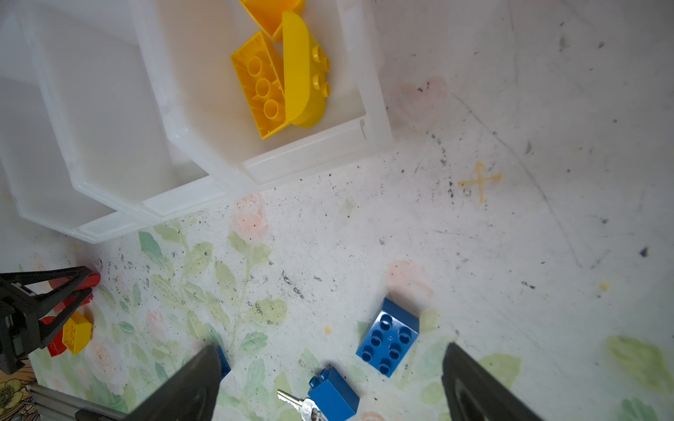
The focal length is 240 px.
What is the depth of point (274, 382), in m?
0.26
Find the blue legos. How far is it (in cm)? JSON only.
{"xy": [388, 337], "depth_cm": 18.5}
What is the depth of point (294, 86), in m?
0.16
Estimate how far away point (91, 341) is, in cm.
39.3
